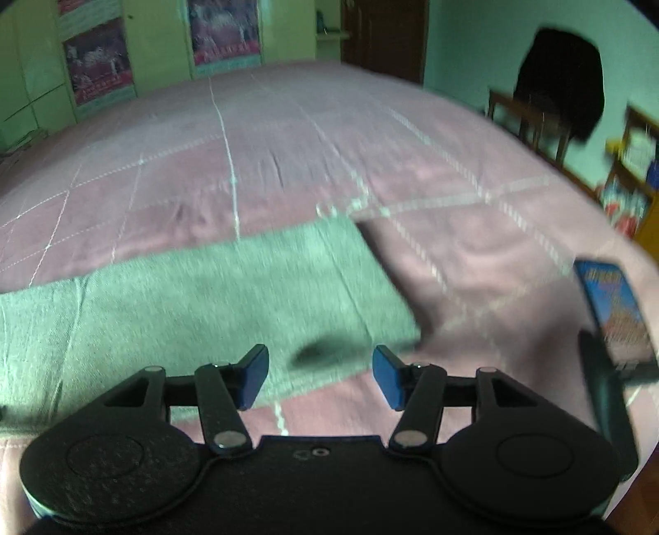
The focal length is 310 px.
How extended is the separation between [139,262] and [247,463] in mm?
257

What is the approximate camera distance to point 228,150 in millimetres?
409

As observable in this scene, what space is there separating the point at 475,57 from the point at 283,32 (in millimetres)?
1667

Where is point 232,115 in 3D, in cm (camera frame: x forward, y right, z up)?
(51.1, -18.2, 32.0)

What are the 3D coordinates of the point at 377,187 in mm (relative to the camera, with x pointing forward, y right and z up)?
(328, 58, 104)

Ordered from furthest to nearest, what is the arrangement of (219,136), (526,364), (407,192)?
1. (219,136)
2. (407,192)
3. (526,364)

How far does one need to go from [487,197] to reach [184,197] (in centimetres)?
36.7

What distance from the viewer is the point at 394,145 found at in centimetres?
40.3

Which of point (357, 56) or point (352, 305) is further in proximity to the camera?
point (357, 56)

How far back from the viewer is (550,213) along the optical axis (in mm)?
317

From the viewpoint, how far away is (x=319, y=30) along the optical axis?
5.383 ft

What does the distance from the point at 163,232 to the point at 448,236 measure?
287 mm

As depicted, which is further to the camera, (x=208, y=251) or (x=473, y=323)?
(x=208, y=251)

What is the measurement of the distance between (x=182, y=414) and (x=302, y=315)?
106 millimetres

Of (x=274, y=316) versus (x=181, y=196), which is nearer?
(x=274, y=316)

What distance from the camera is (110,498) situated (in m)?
0.031

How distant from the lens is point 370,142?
407 millimetres

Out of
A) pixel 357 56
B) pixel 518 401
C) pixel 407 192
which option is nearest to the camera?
pixel 518 401

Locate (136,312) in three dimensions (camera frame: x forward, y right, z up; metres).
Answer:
(0.211, -0.153, -0.026)

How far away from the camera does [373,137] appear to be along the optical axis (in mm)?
421

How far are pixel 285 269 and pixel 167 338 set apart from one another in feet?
0.352

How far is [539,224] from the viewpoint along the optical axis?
30.1 centimetres

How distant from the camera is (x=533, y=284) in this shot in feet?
0.776
